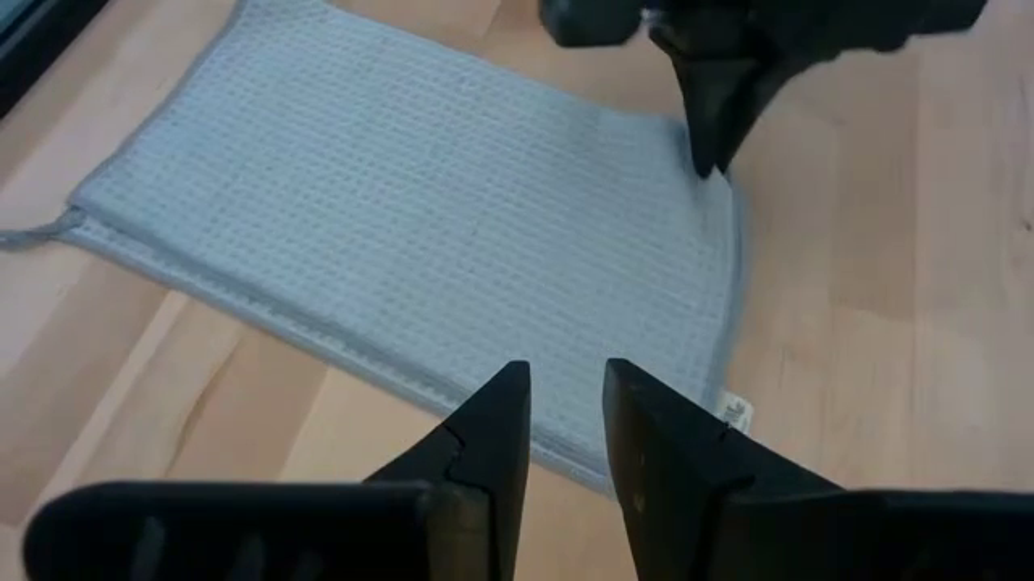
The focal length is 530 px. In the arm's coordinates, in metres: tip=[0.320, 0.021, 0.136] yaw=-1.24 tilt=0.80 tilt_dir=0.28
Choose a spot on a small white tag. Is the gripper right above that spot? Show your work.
Small white tag: pixel (737, 409)
Going straight down, the gripper lands at: (529, 472)
Gap right in the image ≈ 0.099 m
Gap up in the image ≈ 0.029 m
Image right, in the arm's axes = (cos(yaw), sin(yaw)) = (cos(-1.24), sin(-1.24)) = (0.325, -0.946)
Image up, in the arm's axes = (-sin(yaw), cos(yaw)) = (0.946, 0.325)
Move = gap right · image right + gap up · image up = 0.099 · (0.325, -0.946) + 0.029 · (0.946, 0.325) = (0.060, -0.084) m
Target = tip + move = (0.320, 0.021) + (0.060, -0.084) = (0.380, -0.063) m
Length of the move = √(0.060² + (-0.084)²) = 0.103 m
Lined up (within 0.02 m)? 0.103 ≥ 0.02, so no
